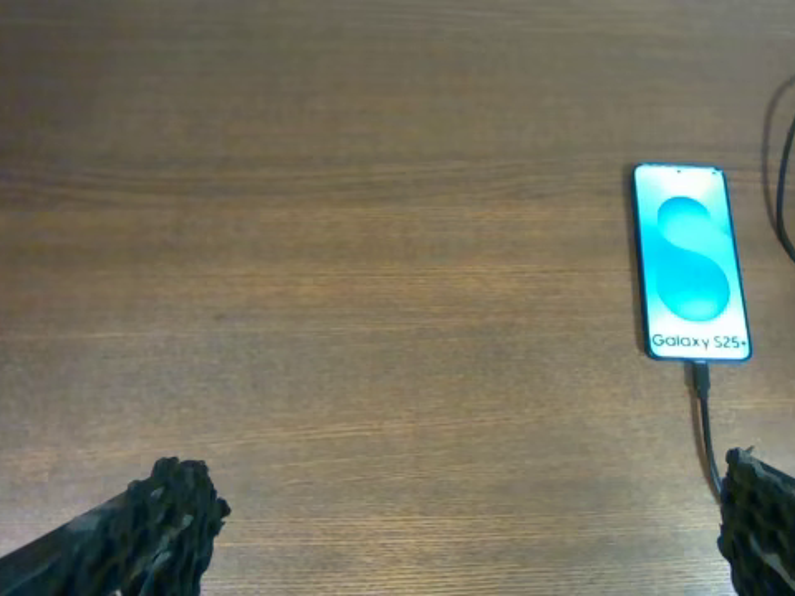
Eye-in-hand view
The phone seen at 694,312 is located 33 centimetres from the end effector's fingertips.
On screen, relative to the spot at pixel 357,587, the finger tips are higher.
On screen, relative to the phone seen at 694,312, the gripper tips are lower.
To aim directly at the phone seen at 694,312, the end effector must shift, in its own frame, down.
